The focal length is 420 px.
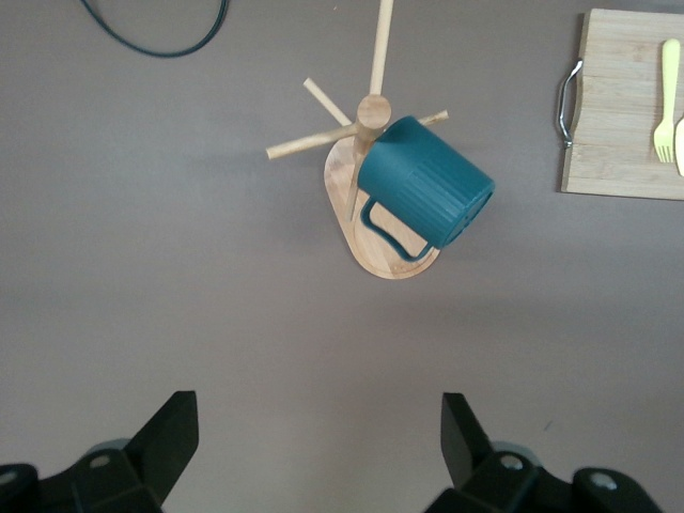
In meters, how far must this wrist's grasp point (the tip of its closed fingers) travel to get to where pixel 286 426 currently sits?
0.521

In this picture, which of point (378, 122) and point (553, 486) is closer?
point (553, 486)

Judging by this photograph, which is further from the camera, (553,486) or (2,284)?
(2,284)

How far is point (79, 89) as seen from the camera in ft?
1.865

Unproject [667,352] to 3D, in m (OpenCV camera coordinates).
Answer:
(0.491, 0.139, 0.626)

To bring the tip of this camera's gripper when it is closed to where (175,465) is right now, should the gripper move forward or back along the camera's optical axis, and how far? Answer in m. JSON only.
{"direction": "back", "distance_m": 0.030}

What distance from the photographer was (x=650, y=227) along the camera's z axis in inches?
23.61

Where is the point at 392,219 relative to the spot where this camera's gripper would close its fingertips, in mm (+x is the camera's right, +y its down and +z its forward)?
(77, -121, 422)

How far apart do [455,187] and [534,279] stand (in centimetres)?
35.3

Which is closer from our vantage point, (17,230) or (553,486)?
(553,486)

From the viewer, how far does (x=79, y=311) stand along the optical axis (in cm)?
61.2

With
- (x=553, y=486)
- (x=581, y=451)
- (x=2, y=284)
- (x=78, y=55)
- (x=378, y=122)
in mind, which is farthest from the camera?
(x=581, y=451)

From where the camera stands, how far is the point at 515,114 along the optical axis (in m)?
0.577

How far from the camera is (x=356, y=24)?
0.559m

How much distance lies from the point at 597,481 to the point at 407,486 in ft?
2.107

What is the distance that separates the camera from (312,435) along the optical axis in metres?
0.643

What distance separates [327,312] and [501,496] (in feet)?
1.729

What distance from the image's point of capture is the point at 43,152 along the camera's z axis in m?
0.580

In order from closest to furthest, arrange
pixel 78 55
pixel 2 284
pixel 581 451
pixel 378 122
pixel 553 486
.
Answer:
pixel 553 486 → pixel 378 122 → pixel 78 55 → pixel 2 284 → pixel 581 451

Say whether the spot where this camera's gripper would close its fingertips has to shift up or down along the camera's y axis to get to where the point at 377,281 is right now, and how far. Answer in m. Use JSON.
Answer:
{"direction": "up", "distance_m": 0.032}

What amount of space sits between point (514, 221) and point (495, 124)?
0.460ft

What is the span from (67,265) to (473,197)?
1.908 feet

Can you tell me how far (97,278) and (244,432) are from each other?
320 millimetres

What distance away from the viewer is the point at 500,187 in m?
0.590

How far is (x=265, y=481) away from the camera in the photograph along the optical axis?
65.4 cm

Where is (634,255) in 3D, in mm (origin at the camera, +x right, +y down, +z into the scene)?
(426, -8, 605)

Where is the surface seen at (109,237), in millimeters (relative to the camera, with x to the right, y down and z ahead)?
(-342, -34, 597)
